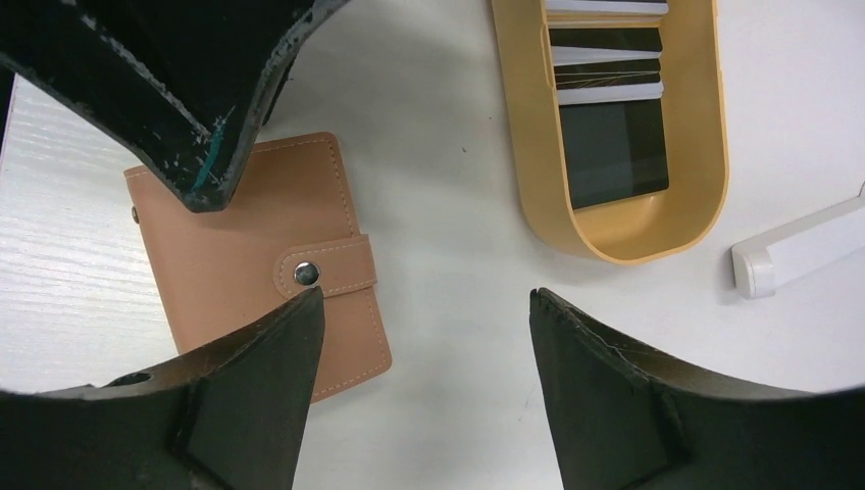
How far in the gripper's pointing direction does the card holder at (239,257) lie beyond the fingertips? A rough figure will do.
About 0.02 m along the axis.
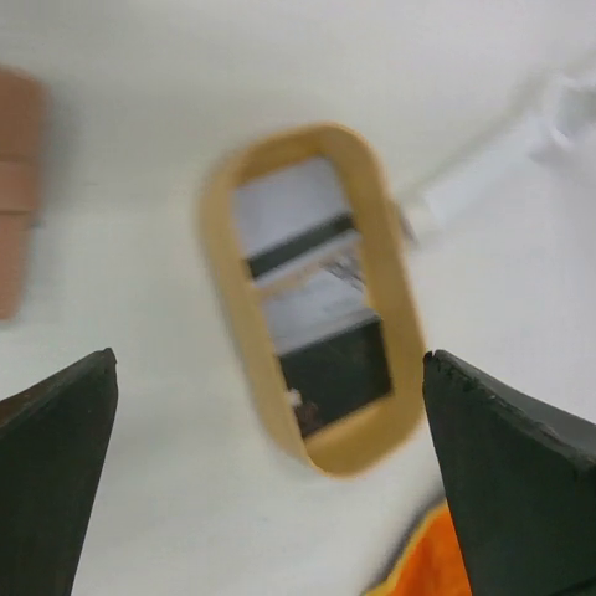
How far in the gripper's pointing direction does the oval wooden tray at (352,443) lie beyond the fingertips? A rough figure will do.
About 0.06 m along the axis.
